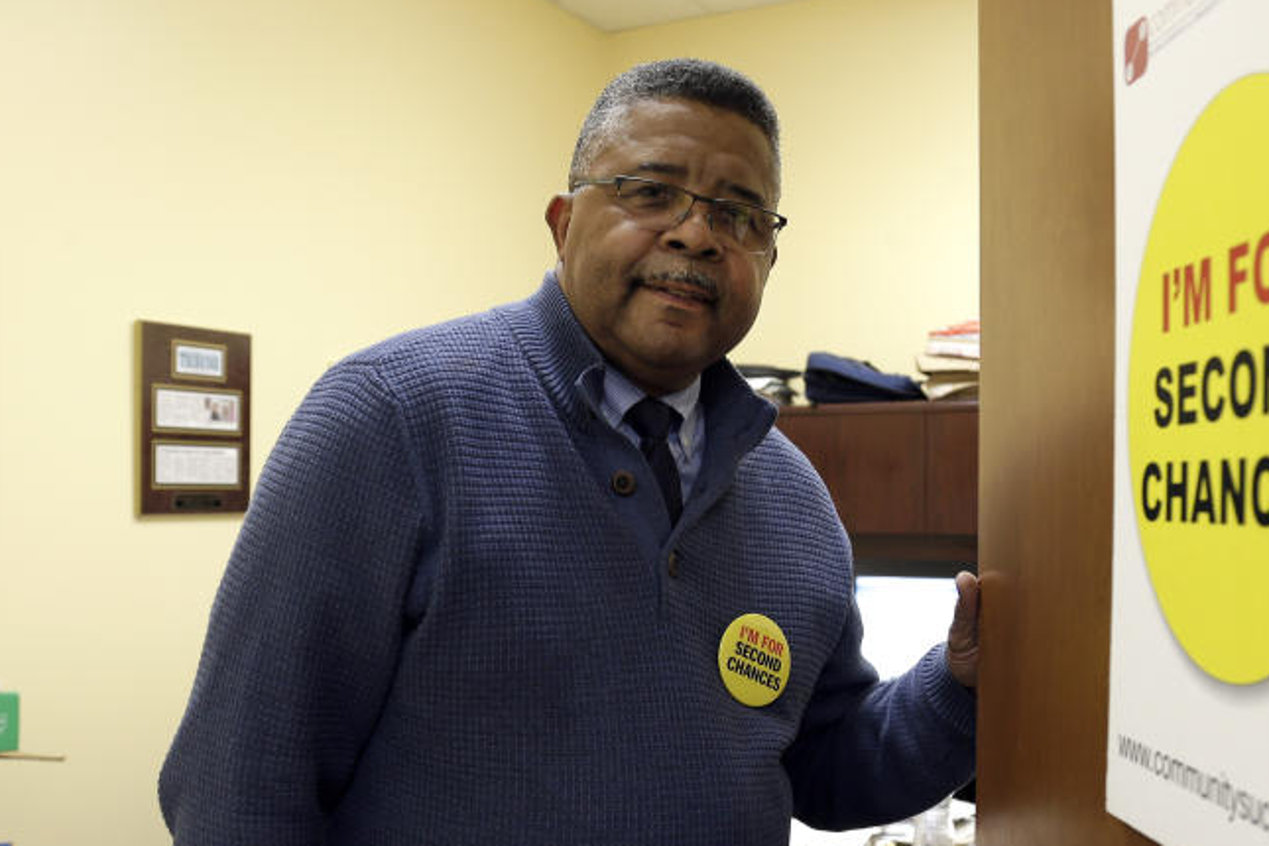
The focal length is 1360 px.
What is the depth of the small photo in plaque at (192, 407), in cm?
320.3
